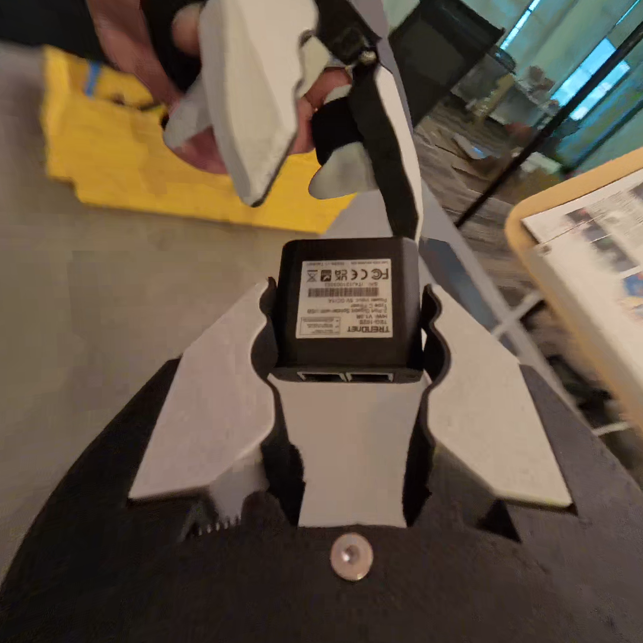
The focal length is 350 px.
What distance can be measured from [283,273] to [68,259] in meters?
0.252

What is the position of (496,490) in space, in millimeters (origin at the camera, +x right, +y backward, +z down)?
(32, -60, 30)

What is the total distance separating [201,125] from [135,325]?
217mm

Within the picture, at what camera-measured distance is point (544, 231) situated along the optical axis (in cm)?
34.2

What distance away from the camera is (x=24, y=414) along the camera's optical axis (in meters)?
0.227

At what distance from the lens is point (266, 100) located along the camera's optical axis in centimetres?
9.3

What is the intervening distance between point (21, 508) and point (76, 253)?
7.48 inches

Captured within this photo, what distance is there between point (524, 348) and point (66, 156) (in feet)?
2.079

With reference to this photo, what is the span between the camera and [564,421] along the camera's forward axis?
71 millimetres

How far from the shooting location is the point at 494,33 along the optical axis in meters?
0.998

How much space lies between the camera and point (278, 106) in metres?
0.094

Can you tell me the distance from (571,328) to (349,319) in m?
0.297

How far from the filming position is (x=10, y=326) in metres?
0.251

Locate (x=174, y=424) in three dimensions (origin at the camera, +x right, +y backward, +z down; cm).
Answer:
(-3.0, -7.7, 2.1)

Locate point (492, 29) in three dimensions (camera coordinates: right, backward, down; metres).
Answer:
(0.530, -1.005, -0.895)

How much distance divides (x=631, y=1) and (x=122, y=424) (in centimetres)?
724.9

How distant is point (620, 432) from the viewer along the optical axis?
200.5cm

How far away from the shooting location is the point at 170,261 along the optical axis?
0.341 meters
